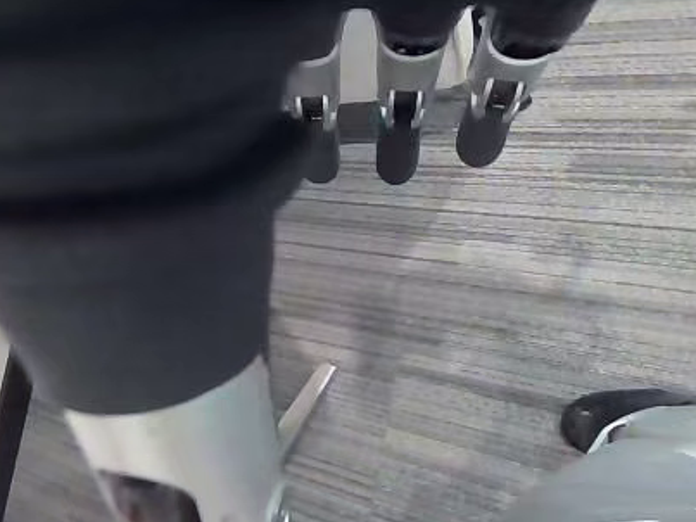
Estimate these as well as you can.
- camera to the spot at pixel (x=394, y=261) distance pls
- 26.5 in
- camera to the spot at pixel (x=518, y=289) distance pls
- 23.7 in
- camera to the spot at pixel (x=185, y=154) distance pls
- 1.9 in
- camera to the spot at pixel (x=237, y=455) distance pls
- 2.5 in
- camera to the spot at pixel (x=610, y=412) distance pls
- 20.2 in
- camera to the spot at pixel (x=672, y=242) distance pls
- 21.9 in
